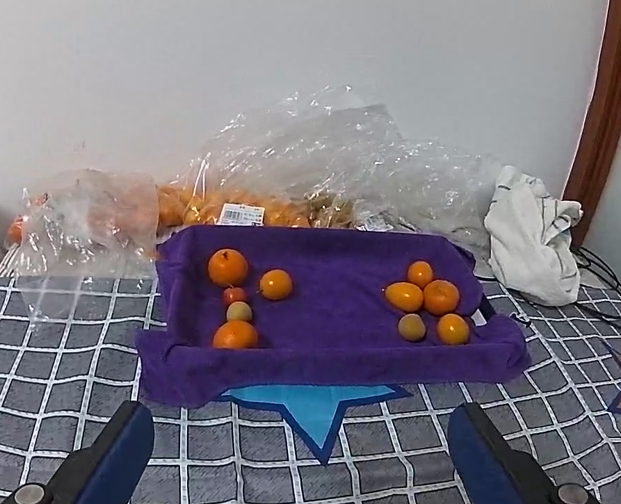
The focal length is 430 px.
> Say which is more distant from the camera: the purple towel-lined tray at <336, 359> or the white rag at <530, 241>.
the white rag
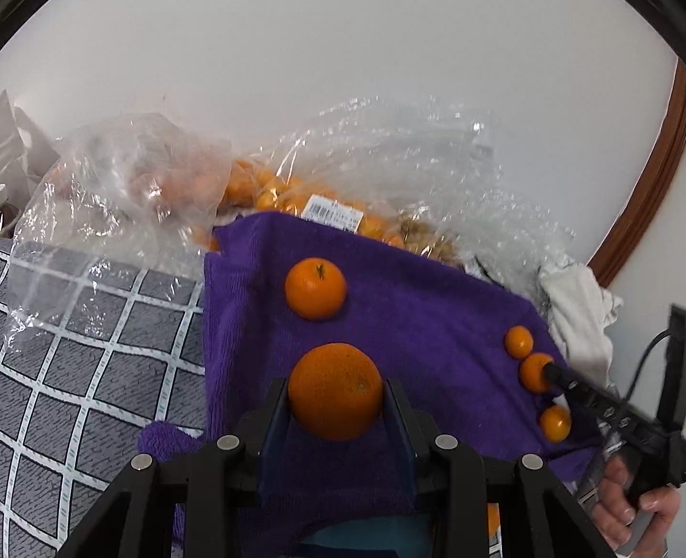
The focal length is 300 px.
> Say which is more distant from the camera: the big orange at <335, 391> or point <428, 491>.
the big orange at <335, 391>
